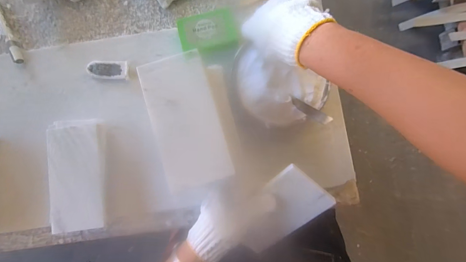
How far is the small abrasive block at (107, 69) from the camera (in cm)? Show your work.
Edge pixels: (86, 70), (128, 70)
Real span ≈ 7.3 cm
Span in the image = 128 - 86 = 42 px
Focal length ≈ 250 px
Distance = focal length × real span / span in the image = 250 × 7.3 / 42 = 43.5 cm
